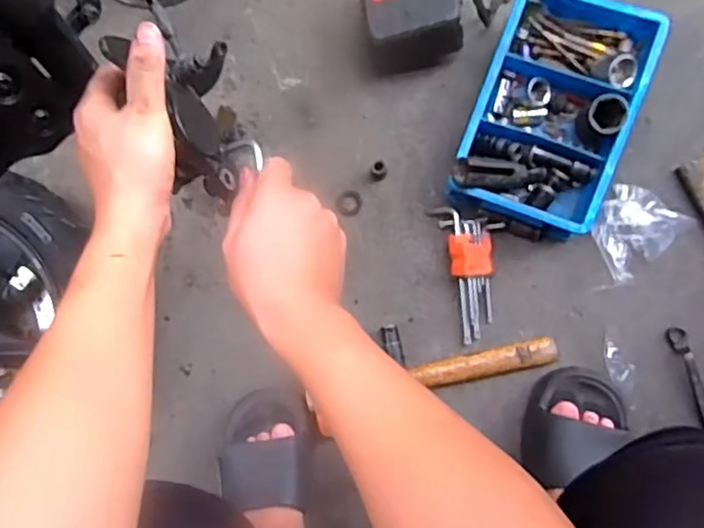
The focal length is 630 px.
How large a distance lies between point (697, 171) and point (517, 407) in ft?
1.149

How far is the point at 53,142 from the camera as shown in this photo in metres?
0.472

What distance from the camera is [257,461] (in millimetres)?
765

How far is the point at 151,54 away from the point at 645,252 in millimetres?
613

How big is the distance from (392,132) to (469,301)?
0.235 metres

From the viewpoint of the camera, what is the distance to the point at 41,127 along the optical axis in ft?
1.503

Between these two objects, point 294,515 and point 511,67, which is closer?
point 294,515

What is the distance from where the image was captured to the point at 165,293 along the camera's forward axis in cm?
83.4

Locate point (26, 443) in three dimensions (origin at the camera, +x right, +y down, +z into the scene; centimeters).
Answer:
(-16.6, 9.2, 30.5)

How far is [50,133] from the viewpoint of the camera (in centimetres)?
46.6

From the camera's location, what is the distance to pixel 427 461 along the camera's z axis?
320 mm

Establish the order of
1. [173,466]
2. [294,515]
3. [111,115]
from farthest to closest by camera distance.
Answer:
[173,466] → [294,515] → [111,115]

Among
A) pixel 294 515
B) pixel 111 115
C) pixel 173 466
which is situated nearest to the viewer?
pixel 111 115

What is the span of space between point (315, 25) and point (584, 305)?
1.602 ft

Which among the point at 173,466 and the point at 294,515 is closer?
the point at 294,515

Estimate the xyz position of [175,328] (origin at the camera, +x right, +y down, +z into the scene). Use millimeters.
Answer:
(-236, 86, 825)

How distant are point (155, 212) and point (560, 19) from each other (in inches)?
23.01

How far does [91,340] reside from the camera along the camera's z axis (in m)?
0.351

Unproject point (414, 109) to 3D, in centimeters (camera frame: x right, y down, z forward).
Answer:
(7.8, -19.4, 82.8)

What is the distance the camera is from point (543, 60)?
80.6 cm

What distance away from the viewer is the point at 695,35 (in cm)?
81.3

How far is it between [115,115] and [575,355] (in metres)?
0.602

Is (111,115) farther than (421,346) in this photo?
No
